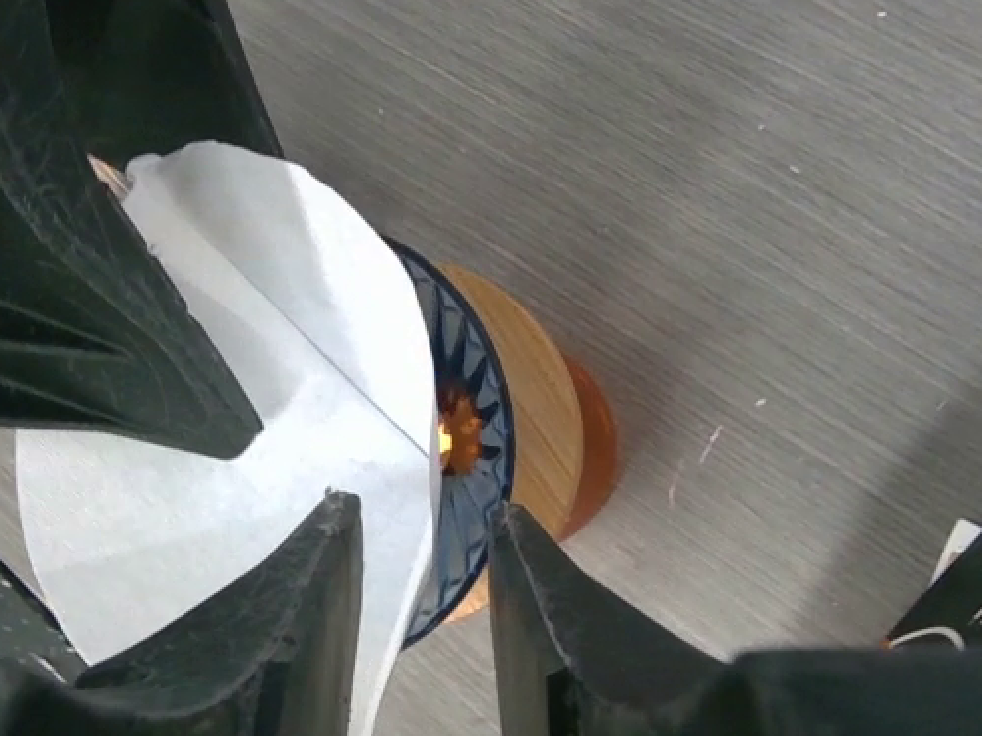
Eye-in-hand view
To grasp the round wooden stand at pixel (x=564, y=421), the jaws have to slide right.
The round wooden stand at pixel (x=564, y=421) lies ahead of the gripper tips, along the gripper axis, by 56mm.
